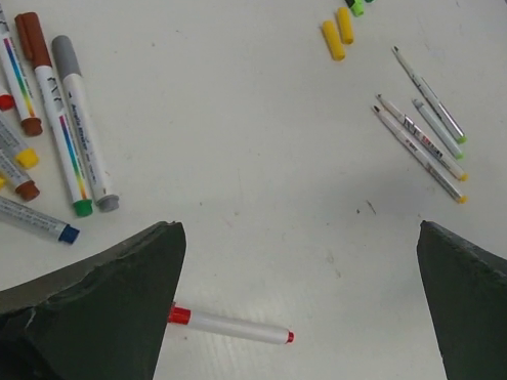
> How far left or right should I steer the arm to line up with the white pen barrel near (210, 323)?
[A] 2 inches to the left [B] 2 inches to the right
A
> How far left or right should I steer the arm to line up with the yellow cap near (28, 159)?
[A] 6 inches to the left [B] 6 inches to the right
A
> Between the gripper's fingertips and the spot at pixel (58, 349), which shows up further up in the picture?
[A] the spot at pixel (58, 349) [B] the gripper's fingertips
B
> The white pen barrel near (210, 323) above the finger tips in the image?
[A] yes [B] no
B
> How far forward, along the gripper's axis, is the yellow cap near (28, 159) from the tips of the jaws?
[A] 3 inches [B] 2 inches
A
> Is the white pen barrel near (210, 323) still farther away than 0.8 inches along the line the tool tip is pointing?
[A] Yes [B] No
B
